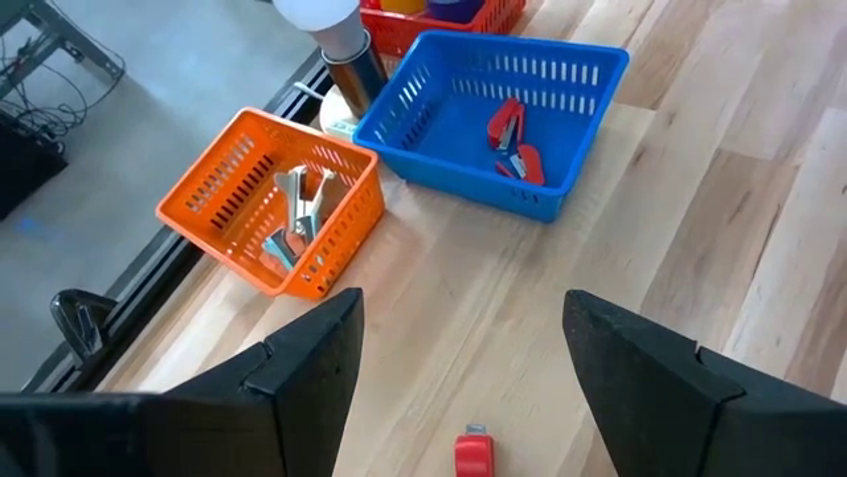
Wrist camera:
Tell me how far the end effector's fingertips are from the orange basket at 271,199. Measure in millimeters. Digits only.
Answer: 301
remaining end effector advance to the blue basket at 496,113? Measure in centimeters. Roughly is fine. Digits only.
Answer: 24
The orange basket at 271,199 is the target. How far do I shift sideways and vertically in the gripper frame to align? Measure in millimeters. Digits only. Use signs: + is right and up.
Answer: [-144, -35]
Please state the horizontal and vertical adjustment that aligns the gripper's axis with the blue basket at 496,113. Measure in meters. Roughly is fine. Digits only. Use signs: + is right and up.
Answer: [+0.04, +0.04]
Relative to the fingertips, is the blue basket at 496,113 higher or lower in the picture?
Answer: higher
